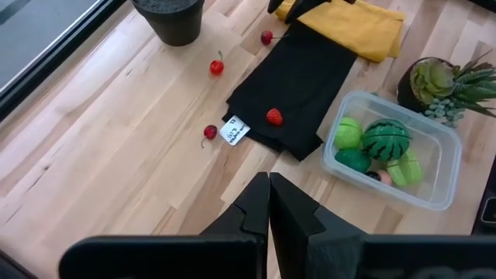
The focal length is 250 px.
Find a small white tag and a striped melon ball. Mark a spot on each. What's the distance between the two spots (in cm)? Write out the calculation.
Small white tag: pixel (233, 131), depth ≈ 41.4 cm
Striped melon ball: pixel (386, 136), depth ≈ 34.2 cm
Gap in the image plane ≈ 21.4 cm
Depth gap = 41.4 - 34.2 = 7.2 cm
Total distance = √(gap in the image plane² + depth gap²) = √(21.4² + 7.2²) = 22.6 cm
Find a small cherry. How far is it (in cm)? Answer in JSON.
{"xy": [218, 64], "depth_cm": 43.3}
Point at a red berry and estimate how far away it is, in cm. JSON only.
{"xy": [274, 116], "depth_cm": 40.7}
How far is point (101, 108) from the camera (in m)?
0.415
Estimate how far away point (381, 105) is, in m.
0.355
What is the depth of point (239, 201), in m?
0.077
